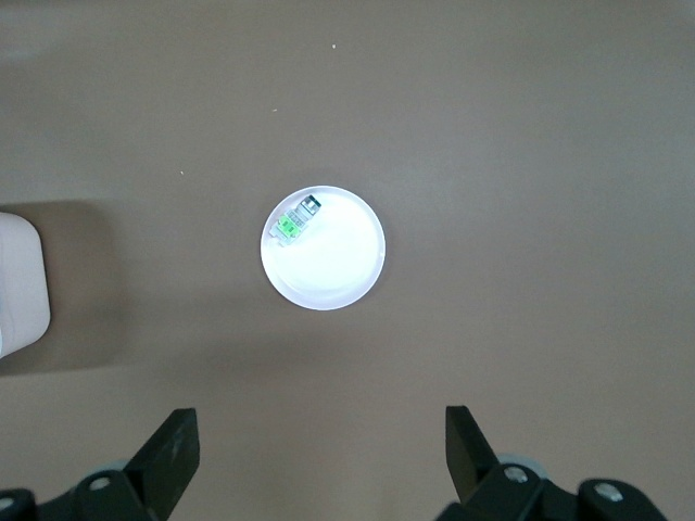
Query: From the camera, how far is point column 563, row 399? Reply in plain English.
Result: Roughly 26.2 inches.
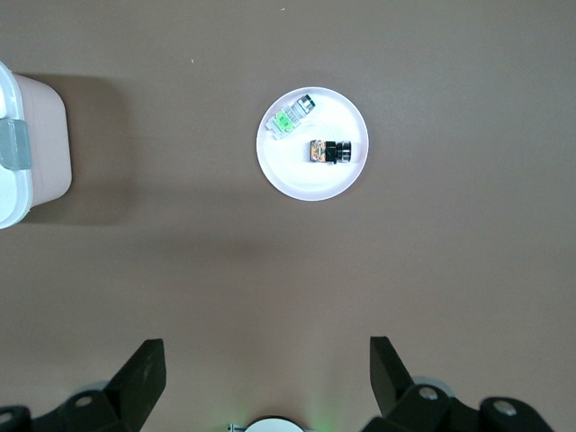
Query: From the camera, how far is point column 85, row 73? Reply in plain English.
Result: Roughly 22.8 inches.
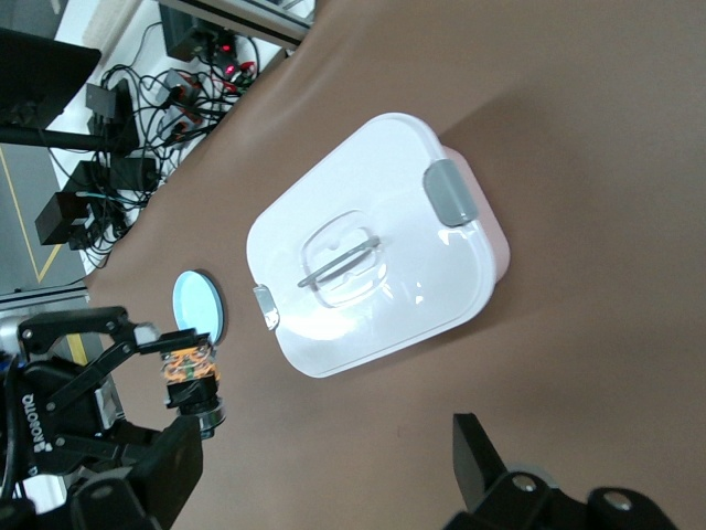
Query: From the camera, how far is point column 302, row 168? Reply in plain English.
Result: Roughly 28.8 inches.
